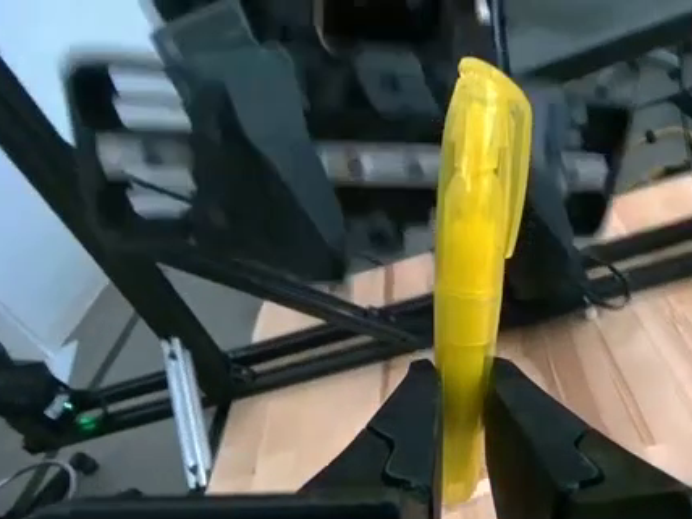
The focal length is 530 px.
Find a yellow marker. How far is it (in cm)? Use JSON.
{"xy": [487, 136], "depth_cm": 8.3}
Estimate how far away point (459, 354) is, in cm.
9.4
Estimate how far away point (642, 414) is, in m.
0.43
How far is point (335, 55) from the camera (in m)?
0.18
